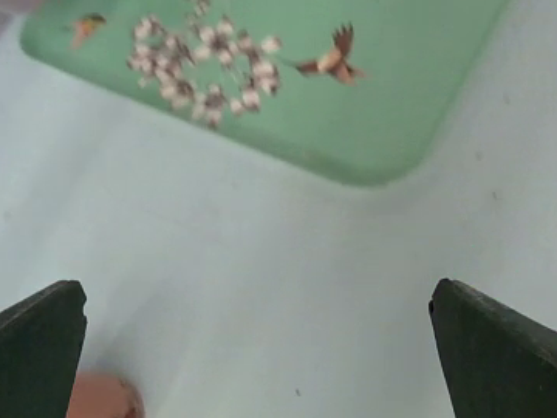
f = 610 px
- the point at (96, 124)-the point at (475, 198) closer to camera: point at (475, 198)
- camera range to the point at (290, 89) (inches): 19.9
- 3D dist the point at (443, 319) to the point at (475, 198) (inches): 11.8
- camera-nearest of the point at (305, 61) and the point at (409, 406): point at (409, 406)
- the point at (305, 61) → the point at (290, 89) length (inches): 1.1
